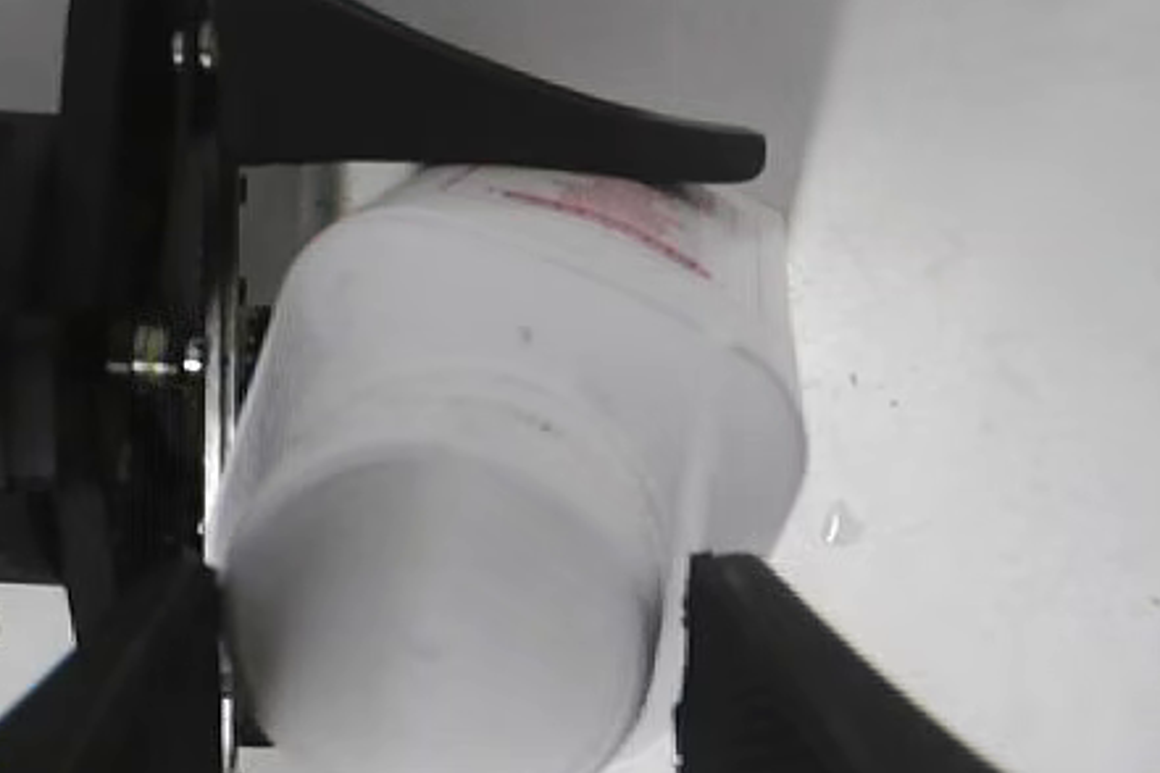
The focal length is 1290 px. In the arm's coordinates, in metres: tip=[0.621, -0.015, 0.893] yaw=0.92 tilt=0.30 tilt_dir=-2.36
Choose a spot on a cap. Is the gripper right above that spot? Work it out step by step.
Cap: pixel (437, 616)
Spot straight below the gripper: (456, 653)
Gap right in the image ≈ 0.002 m
Gap up in the image ≈ 0.010 m
Image right, in the arm's axes = (cos(yaw), sin(yaw)) = (cos(0.92), sin(0.92)) = (0.606, 0.796)
Image up, in the arm's axes = (-sin(yaw), cos(yaw)) = (-0.796, 0.606)
Move = gap right · image right + gap up · image up = 0.002 · (0.606, 0.796) + 0.010 · (-0.796, 0.606) = (-0.007, 0.008) m
Target = tip + move = (0.621, -0.015) + (-0.007, 0.008) = (0.614, -0.007) m
Length of the move = √((-0.007)² + 0.008²) = 0.011 m
Lined up (within 0.02 m)? 0.011 < 0.02, so yes
